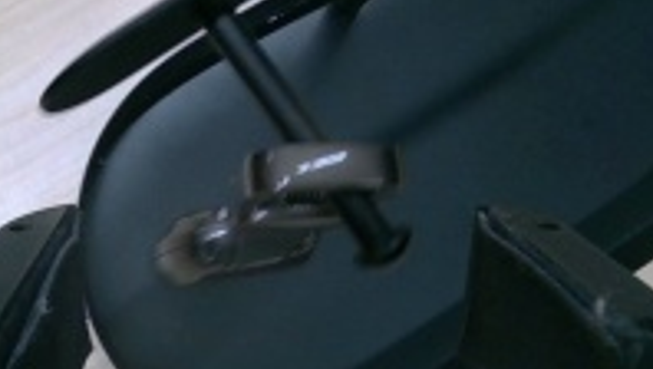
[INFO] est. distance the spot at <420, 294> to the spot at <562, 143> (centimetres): 8.6
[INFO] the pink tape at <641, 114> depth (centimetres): no pink tape in view
